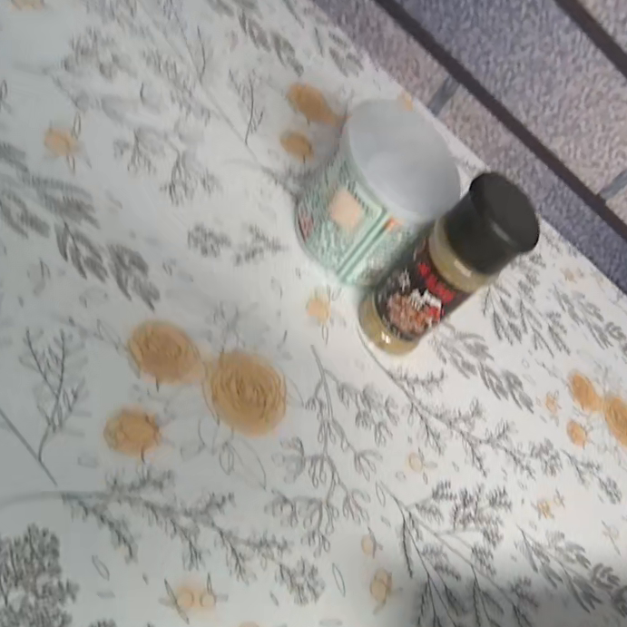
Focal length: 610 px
If you measured the small dark-lidded jar at (489, 226) with a tape, what would you get along its longest side? No need to be exact.

0.11 metres.

How far should the jaws open to grab the small dark-lidded jar at (489, 226)? No need to be exact.

0.03 metres.

What's the depth to the small dark-lidded jar at (489, 226)? No need to be exact.

0.27 metres.

